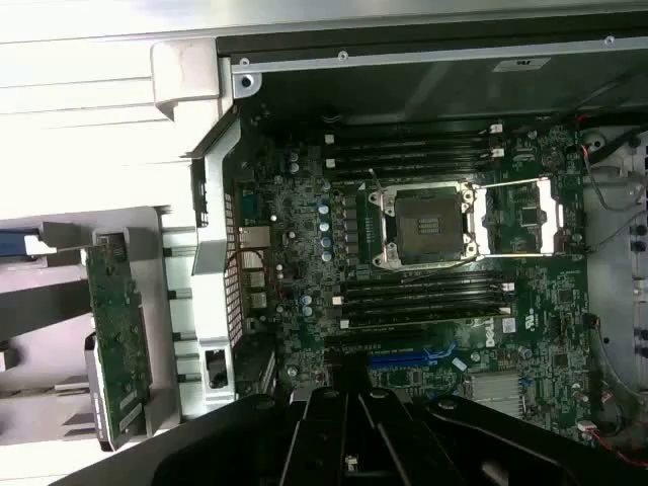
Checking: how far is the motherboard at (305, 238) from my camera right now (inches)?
about 13.8 inches

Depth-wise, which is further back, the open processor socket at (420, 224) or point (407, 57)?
the open processor socket at (420, 224)

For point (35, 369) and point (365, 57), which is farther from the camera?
point (35, 369)

